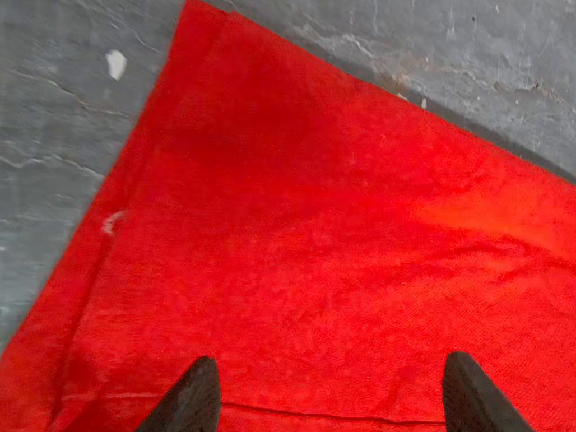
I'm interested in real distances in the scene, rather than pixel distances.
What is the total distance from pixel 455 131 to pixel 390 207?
0.049 meters

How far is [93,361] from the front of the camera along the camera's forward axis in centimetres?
15.2

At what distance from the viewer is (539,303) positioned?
0.209 metres

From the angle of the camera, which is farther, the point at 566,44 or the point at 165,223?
the point at 566,44

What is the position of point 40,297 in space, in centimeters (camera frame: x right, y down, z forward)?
(-8.6, 2.6, 15.0)

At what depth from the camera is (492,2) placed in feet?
0.645

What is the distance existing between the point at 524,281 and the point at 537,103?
0.100 m

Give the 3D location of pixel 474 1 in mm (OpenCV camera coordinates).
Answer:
(108, -115, 193)

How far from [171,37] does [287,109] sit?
2.17 inches

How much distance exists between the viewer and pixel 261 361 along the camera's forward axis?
0.556ft

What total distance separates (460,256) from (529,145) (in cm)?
8.2

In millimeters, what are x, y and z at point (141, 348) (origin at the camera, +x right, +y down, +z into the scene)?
(-53, 45, 156)

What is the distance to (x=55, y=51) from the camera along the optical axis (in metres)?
0.146

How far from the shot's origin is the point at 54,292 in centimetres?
15.0

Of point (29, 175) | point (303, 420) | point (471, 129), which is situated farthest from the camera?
point (471, 129)

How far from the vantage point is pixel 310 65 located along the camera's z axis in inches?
6.26

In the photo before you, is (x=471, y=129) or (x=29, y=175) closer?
(x=29, y=175)

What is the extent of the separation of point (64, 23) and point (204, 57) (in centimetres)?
5.2

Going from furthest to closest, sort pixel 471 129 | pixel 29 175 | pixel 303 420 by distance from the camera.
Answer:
pixel 471 129
pixel 303 420
pixel 29 175

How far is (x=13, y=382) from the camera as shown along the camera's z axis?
14.9 centimetres

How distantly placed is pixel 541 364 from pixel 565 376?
2.1 cm

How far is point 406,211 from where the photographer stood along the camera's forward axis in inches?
7.12
